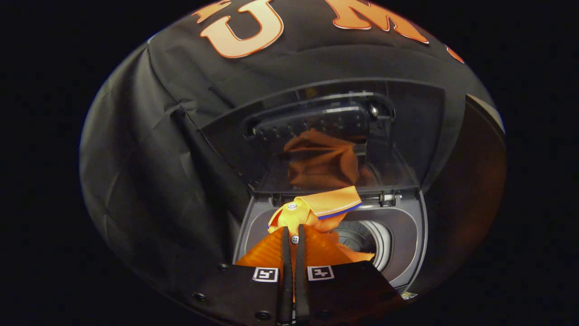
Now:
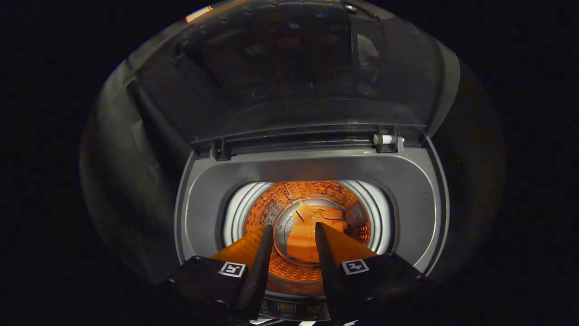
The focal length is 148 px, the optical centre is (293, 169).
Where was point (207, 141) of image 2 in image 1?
[267, 193]
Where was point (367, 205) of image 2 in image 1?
[375, 236]
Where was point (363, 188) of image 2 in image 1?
[374, 226]
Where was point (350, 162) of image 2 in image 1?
[363, 212]
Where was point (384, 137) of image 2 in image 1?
[386, 196]
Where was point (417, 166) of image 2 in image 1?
[408, 214]
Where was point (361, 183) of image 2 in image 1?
[373, 222]
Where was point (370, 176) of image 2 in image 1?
[377, 219]
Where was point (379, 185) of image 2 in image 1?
[384, 224]
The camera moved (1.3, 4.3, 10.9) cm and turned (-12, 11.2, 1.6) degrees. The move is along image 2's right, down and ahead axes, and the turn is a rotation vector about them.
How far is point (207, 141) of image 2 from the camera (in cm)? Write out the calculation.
In image 1: (267, 193)
Lens distortion: too large to triangulate
Depth ≈ 19.6 cm
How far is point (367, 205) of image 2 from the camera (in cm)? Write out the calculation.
In image 1: (375, 236)
Lens distortion: too large to triangulate
Depth ≈ 19.7 cm
